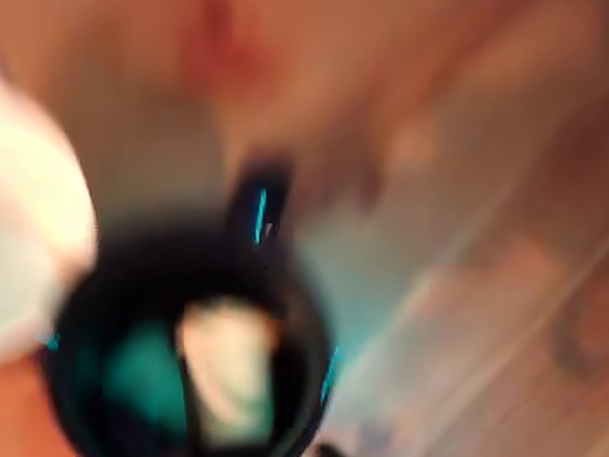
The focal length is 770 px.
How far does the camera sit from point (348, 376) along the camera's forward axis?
0.301 meters

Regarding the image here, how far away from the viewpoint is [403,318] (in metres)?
0.311

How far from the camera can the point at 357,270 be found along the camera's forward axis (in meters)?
0.314

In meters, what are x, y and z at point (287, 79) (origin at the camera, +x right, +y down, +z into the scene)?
(-0.008, -0.062, 0.330)

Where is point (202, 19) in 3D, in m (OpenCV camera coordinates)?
(-0.043, -0.088, 0.331)

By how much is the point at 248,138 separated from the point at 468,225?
0.096m

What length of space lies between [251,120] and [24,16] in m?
0.104

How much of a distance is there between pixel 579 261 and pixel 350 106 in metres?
0.111

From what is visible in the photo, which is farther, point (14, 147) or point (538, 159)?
point (538, 159)

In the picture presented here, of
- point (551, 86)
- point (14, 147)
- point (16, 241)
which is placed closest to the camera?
point (14, 147)

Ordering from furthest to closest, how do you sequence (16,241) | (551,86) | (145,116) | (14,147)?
1. (551,86)
2. (145,116)
3. (16,241)
4. (14,147)

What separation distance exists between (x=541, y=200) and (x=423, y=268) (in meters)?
0.057

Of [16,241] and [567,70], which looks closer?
[16,241]

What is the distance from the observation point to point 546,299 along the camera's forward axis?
321 mm

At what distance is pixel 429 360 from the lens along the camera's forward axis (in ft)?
1.009

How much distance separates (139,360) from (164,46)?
13.6 cm

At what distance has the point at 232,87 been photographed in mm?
326

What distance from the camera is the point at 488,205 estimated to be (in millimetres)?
329

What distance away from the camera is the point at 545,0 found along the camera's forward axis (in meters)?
0.356

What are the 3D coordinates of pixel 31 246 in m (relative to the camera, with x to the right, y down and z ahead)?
(-0.105, 0.007, 0.291)

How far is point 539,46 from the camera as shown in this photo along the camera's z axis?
350mm

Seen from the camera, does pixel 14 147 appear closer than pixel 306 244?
Yes

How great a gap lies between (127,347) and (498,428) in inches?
5.75
